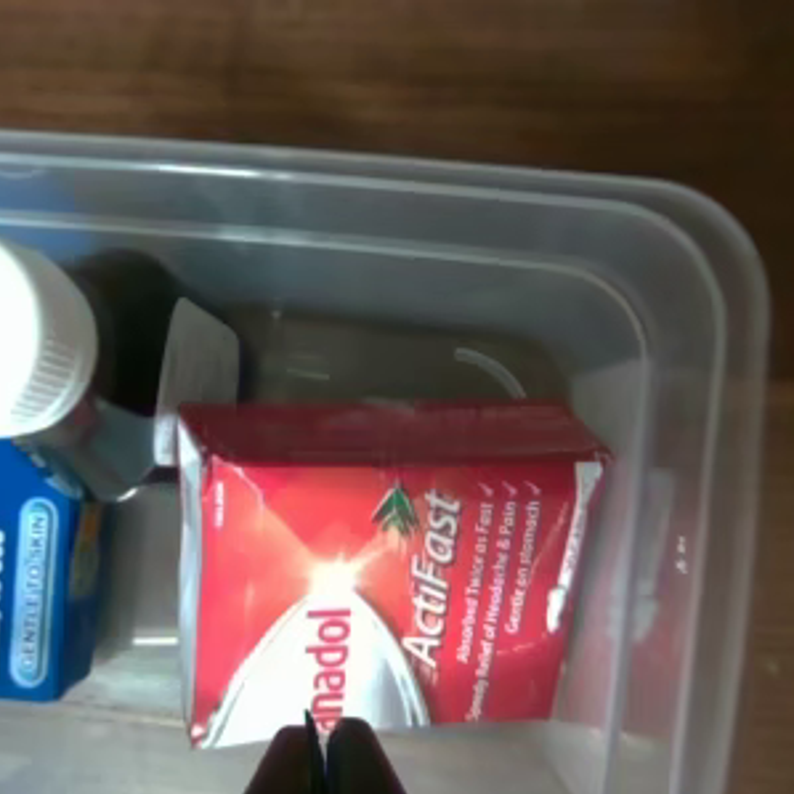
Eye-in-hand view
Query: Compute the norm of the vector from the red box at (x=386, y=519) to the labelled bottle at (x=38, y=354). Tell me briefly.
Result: Around 7.2 centimetres, point to point.
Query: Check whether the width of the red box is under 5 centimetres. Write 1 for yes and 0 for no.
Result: 0
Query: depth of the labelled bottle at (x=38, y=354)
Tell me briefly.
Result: 12.5 centimetres.
